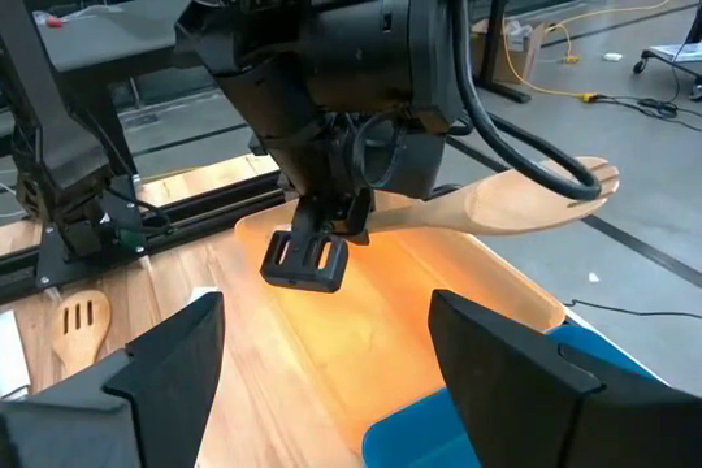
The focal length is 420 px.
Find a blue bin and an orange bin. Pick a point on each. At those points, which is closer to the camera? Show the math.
Blue bin: pixel (417, 440), depth ~ 28.3 cm
Orange bin: pixel (356, 329), depth ~ 39.7 cm
Comparison: 28.3 < 39.7
Closer: blue bin
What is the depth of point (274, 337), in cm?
40.1
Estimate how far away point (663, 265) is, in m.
1.46
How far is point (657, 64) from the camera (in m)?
2.81
